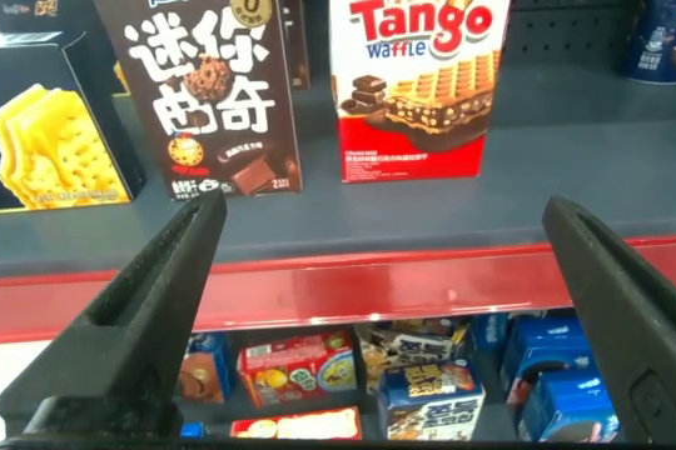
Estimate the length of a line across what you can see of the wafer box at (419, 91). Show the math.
Real size ≈ 10.0 cm
Edge pixels: (333, 91), (495, 91)
Apparent size = 495 − 333 = 162 px
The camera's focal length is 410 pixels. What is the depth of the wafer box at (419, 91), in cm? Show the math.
Depth = focal length × real size / apparent size = 410 × 10.0 / 162 = 25.3 cm
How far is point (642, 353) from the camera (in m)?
0.081
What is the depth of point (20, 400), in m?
0.062
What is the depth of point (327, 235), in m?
0.249
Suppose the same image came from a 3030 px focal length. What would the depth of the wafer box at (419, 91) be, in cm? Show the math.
Depth = focal length × real size / apparent size = 3030 × 10.0 / 162 = 187.0 cm
